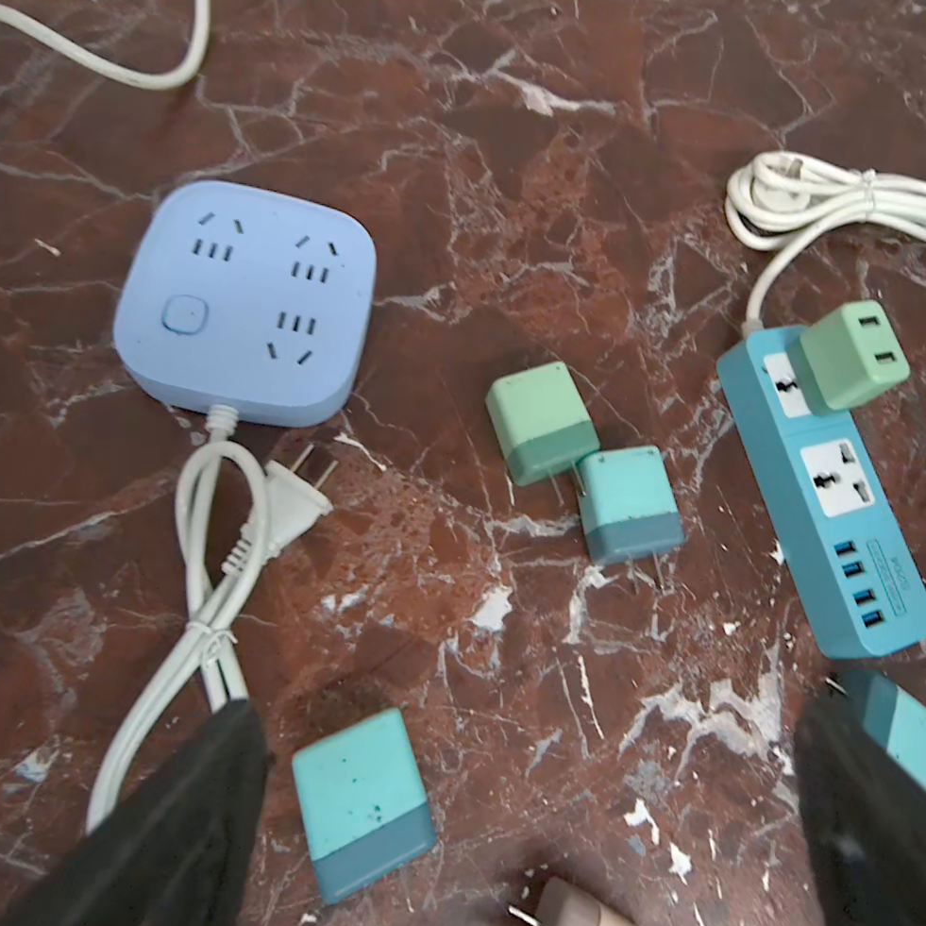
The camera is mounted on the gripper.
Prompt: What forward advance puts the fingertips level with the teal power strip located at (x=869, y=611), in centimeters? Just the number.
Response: 16

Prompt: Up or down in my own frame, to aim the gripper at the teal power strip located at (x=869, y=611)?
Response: down

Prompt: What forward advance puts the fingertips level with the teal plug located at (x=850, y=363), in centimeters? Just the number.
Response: 21

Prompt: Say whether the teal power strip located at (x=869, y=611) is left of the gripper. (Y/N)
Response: N

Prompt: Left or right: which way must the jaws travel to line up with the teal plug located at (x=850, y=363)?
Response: right

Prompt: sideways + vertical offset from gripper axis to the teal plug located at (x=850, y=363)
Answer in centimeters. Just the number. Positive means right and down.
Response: (16, 5)

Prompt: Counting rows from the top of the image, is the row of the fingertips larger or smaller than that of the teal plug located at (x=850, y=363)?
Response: larger

